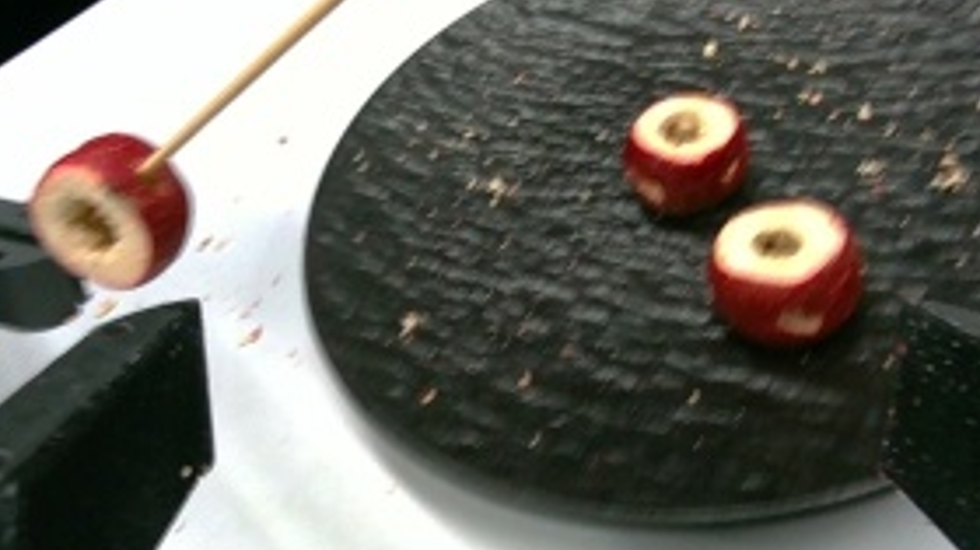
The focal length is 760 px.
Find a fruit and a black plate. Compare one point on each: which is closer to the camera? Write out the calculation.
Fruit: pixel (106, 211), depth ≈ 14.1 cm
Black plate: pixel (946, 99), depth ≈ 18.9 cm
Depths: 14.1 < 18.9
Closer: fruit
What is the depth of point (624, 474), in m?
0.149
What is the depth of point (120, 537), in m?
0.071
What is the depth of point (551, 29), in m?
0.260
